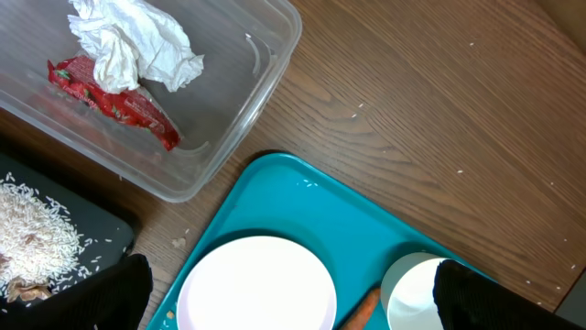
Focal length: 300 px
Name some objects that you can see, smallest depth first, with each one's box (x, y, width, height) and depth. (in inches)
1. crumpled white tissue: [68, 0, 135, 94], 10.7 in
2. red plastic wrapper: [48, 56, 132, 94], 11.3 in
3. white rice pile: [0, 172, 82, 126], 12.5 in
4. clear plastic container: [0, 0, 301, 203], 12.8 in
5. black tray: [0, 153, 135, 161], 13.1 in
6. white cup: [381, 252, 65, 78], 13.6 in
7. teal tray: [146, 153, 320, 177], 14.0 in
8. white plate: [177, 236, 160, 94], 14.1 in

